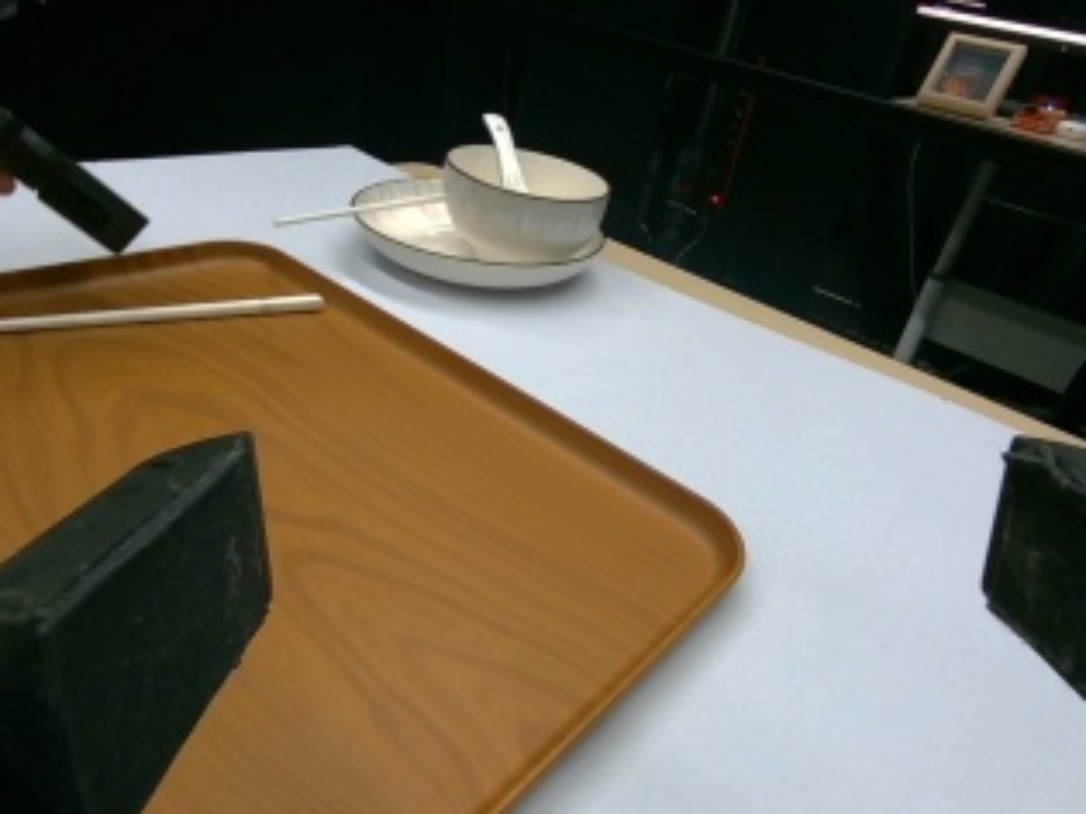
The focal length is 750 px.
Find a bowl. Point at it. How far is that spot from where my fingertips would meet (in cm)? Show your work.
Where the fingertips would meet: at (620, 457), depth ~ 11.2 cm
Bowl: at (539, 225), depth ~ 48.0 cm
Forward = object depth - fingertip depth = 48.0 - 11.2 = 36.8 cm
Right of the fingertips ~ -2.2 cm
Down from the fingertips ~ -12.6 cm
Distance = sqrt(forward**2 + right**2 + down**2) = sqrt(36.8**2 + (-2.2)**2 + (-12.6)**2) = 39.0 cm
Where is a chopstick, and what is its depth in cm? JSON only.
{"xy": [301, 301], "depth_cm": 42.6}
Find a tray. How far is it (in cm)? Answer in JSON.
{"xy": [505, 563], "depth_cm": 28.3}
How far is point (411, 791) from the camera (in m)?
0.202
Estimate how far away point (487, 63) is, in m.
1.821
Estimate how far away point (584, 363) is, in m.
0.442
